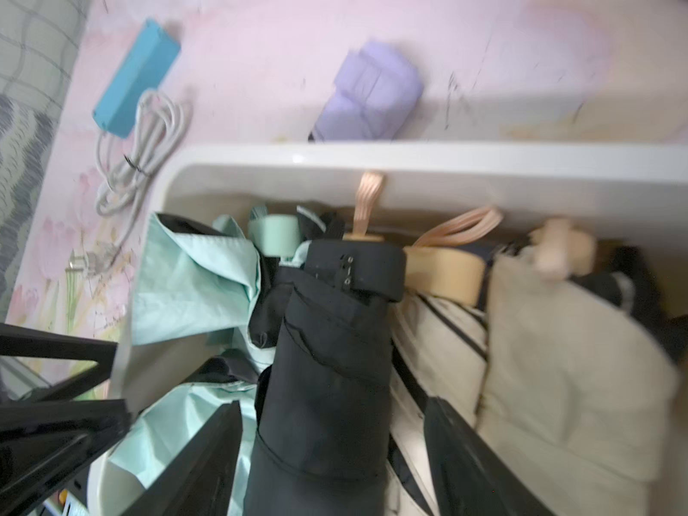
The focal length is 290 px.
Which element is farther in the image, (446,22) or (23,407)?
(446,22)

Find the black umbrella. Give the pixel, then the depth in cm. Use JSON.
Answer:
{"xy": [322, 380], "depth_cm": 11.1}

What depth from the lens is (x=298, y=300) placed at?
0.128m

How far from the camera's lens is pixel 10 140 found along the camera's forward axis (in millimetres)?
476

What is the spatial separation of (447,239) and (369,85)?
0.525 ft

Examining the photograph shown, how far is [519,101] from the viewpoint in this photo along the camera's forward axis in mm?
248

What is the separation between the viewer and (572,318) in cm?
11.5

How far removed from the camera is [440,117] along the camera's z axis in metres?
0.268

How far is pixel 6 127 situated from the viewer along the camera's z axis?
18.43 inches

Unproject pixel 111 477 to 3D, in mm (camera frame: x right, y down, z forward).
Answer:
(-133, 117, 160)

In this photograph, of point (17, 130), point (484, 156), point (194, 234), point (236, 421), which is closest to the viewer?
point (236, 421)

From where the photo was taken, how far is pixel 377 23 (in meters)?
0.301

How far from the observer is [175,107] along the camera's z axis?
0.365 m

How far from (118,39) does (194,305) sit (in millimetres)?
570

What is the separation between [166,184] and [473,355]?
188 mm

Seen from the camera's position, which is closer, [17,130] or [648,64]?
[648,64]

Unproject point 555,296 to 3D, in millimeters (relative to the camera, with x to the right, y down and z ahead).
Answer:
(84, 14, 119)

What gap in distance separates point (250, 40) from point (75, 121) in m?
0.371
